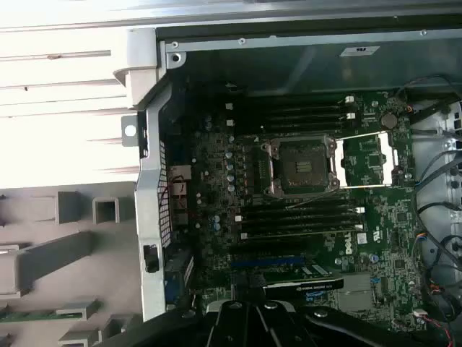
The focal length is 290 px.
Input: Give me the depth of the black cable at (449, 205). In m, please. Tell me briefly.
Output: The camera is separated from the black cable at (449, 205) by 0.368m.
